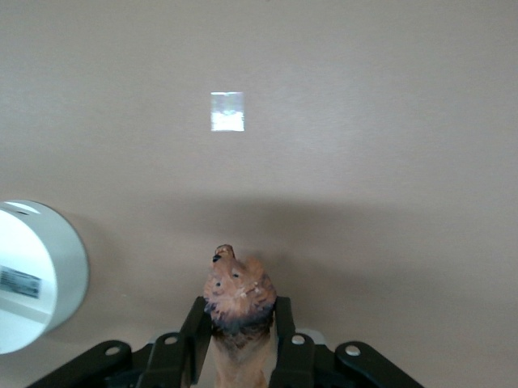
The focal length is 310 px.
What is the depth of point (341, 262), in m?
0.248
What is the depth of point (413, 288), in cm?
24.4
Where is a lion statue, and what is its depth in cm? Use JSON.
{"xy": [236, 286], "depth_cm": 13.9}
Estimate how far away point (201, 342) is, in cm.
13.9
